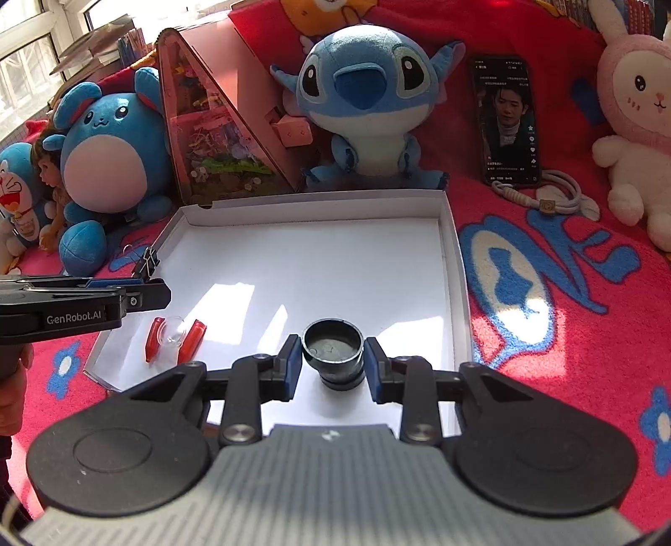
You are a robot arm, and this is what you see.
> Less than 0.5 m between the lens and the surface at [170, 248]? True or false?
true
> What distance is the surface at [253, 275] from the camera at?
288 mm
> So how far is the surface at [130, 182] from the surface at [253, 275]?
243 mm
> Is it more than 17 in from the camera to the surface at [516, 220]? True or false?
false
